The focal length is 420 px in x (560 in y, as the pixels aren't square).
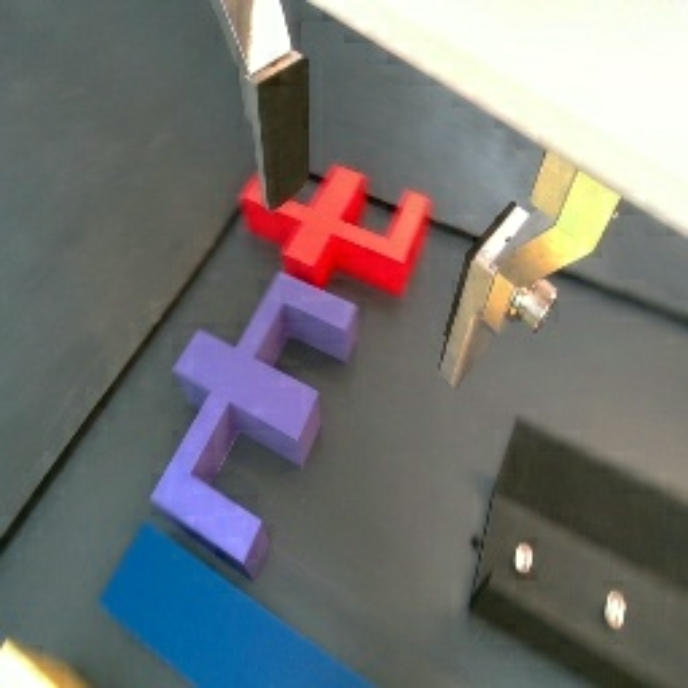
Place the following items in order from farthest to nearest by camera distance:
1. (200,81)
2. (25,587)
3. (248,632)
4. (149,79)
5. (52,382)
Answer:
(200,81) → (149,79) → (52,382) → (25,587) → (248,632)

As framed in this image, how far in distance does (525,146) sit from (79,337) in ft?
1.227

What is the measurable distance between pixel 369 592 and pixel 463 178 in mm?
275

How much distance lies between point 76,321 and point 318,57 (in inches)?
11.25

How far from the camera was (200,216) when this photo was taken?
1.256ft

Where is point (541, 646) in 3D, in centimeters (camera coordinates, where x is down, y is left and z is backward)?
(12.0, -11.0, -22.3)

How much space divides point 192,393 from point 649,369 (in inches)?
13.51

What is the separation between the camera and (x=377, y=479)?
0.932 feet

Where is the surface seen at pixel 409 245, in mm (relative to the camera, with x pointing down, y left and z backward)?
(-62, -61, -345)

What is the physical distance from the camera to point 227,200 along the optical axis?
0.406 m

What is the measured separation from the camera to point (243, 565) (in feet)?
0.778

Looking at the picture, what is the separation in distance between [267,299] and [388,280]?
0.338 feet

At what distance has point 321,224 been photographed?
359 mm

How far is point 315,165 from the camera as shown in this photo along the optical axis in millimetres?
429

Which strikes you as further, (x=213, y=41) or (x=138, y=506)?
(x=213, y=41)

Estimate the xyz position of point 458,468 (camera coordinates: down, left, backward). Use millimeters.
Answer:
(62, -83, -286)

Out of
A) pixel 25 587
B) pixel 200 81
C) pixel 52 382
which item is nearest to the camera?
pixel 25 587

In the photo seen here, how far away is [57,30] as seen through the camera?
30.4 centimetres

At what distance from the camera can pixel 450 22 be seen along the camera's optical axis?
0.066 meters

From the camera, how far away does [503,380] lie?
1.042ft

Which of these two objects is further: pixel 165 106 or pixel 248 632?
pixel 165 106

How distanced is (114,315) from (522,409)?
31.1 cm

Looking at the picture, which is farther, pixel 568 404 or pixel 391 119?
pixel 391 119
